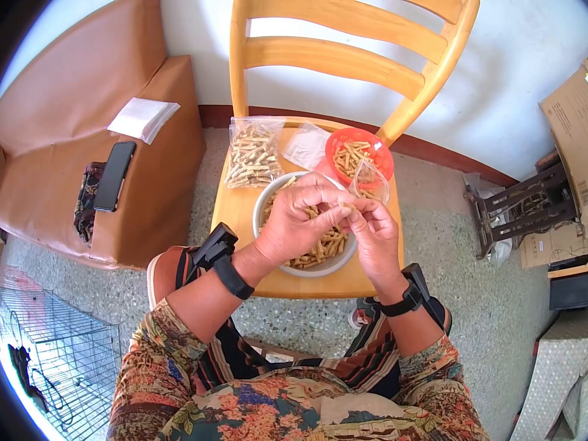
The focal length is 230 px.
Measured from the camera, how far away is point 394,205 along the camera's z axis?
509 millimetres

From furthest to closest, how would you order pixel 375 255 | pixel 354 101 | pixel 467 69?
pixel 354 101 → pixel 467 69 → pixel 375 255

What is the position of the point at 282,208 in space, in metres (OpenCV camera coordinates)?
(-0.013, -0.014, 0.263)

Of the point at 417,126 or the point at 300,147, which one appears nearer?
the point at 300,147

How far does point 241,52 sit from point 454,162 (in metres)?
1.229

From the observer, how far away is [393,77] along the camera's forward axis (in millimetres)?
353

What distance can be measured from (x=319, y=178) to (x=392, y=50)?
21.88 inches

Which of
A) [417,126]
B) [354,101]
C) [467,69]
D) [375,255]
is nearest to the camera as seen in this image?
[375,255]

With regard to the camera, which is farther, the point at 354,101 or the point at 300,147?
the point at 354,101

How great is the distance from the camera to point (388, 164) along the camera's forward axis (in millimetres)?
484

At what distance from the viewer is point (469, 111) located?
0.641 meters

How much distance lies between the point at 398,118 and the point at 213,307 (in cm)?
53.6

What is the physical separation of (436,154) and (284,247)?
113.4cm

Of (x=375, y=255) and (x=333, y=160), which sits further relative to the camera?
(x=333, y=160)

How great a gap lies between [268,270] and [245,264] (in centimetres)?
3.2

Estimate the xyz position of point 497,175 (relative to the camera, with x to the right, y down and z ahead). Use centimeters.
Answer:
(128.6, -29.8, 97.7)

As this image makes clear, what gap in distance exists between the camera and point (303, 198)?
0.258m

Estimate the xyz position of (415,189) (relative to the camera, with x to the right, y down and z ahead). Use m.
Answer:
(0.608, -0.161, 1.016)

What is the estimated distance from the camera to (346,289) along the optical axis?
424 mm

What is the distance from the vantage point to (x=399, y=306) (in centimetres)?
29.4

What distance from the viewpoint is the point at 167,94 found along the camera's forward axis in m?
0.480

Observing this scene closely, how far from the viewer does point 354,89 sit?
72.1 cm

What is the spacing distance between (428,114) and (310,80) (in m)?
0.516
